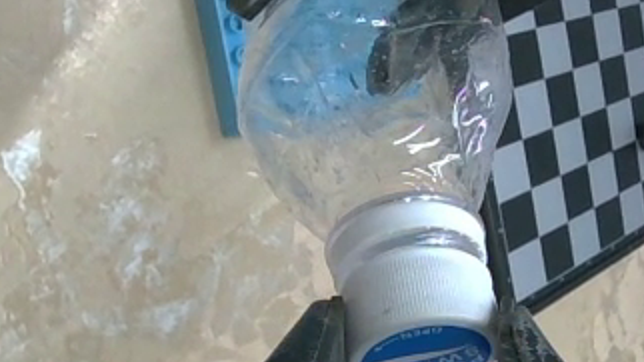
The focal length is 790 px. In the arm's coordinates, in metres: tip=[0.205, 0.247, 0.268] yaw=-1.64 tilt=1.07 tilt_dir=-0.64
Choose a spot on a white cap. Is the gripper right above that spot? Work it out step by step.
White cap: at (417, 291)
Where the gripper would land: (422, 322)
Offset right in the picture ≈ -0.007 m
Offset up in the picture ≈ 0.008 m
Picture right, in the arm's axes = (cos(yaw), sin(yaw)) = (cos(-1.64), sin(-1.64)) = (-0.069, -0.998)
Picture up, in the arm's axes = (-sin(yaw), cos(yaw)) = (0.998, -0.069)
Move = offset right × picture right + offset up × picture up = -0.007 × (-0.069, -0.998) + 0.008 × (0.998, -0.069) = (0.008, 0.006) m
Target = tip + move = (0.205, 0.247) + (0.008, 0.006) = (0.213, 0.253) m
Distance to move = √(0.008² + 0.006²) = 0.010 m
Lined up (within 0.02 m)? 0.010 < 0.02, so yes
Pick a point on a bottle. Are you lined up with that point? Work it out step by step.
Bottle: at (377, 75)
Where the gripper would land: (422, 322)
Offset right in the picture ≈ 0.005 m (as if seen from straight overhead; perspective puts the point's pixel left of the landing spot)
Offset up in the picture ≈ 0.049 m
Picture right, in the arm's axes = (cos(yaw), sin(yaw)) = (cos(-1.64), sin(-1.64)) = (-0.069, -0.998)
Picture up, in the arm's axes = (-sin(yaw), cos(yaw)) = (0.998, -0.069)
Move = offset right × picture right + offset up × picture up = 0.005 × (-0.069, -0.998) + 0.049 × (0.998, -0.069) = (0.049, -0.008) m
Target = tip + move = (0.205, 0.247) + (0.049, -0.008) = (0.254, 0.239) m
Distance to move = √(0.049² + (-0.008)²) = 0.050 m
Lined up (within 0.02 m)? 0.050 ≥ 0.02, so no
